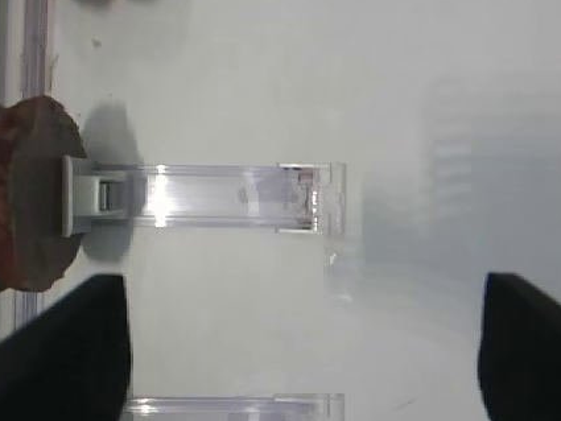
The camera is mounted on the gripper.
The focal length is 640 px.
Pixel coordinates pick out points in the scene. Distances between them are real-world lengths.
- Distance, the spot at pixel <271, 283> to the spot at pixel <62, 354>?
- Roughly 10.3 inches.
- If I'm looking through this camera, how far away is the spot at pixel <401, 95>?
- About 13.6 inches from the camera.
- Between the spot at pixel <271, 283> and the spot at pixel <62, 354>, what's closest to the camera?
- The spot at pixel <62, 354> is nearer.
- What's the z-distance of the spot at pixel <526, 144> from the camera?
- Looks like 13.5 inches.
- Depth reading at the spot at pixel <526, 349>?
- It's 3.9 inches away.
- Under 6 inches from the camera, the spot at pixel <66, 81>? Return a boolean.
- false
